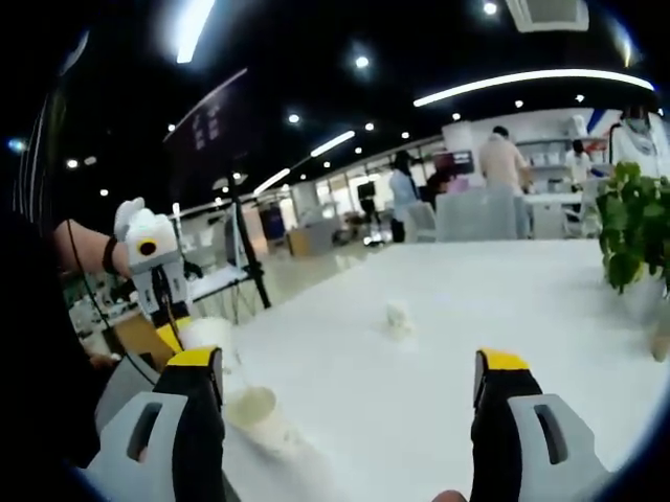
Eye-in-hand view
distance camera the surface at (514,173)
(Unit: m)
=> I'd estimate 1.650 m.
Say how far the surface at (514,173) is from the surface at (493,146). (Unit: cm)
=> Around 35.3 cm.
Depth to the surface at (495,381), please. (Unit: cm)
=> 6.7 cm or so.
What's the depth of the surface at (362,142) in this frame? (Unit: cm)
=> Depth: 508.2 cm.
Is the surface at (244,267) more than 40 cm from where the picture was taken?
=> Yes
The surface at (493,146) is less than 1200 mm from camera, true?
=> No
